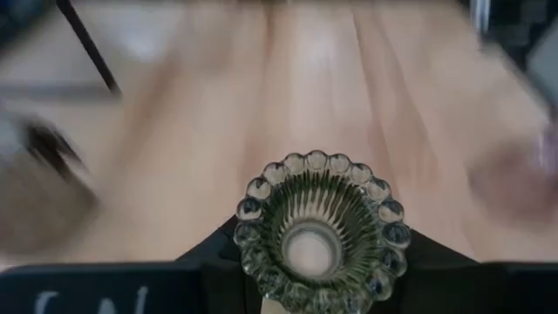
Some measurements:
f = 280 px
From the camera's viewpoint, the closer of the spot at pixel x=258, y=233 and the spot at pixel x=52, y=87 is the spot at pixel x=258, y=233.
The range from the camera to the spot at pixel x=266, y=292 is 7 cm.
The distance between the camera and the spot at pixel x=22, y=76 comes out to 38 cm.
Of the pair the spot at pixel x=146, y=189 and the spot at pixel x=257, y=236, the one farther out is the spot at pixel x=146, y=189.
